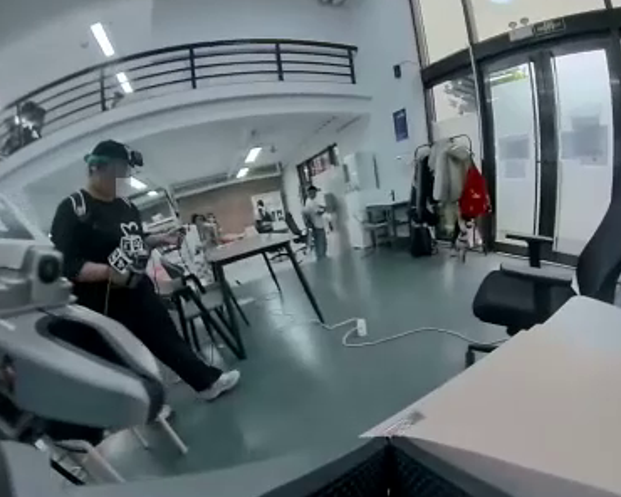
Along the optical axis, point 489,175 is offset behind point 276,452 by 172 cm.
The camera sees point 517,198 at a depth of 233 cm.
Point 517,198 and point 546,173 sit about 45 cm from each other.
The picture puts point 556,177 at a depth of 186 cm.
As far as I can tell, point 546,173 is 197 cm from the camera.
Point 534,113 sits 196 cm from the camera.
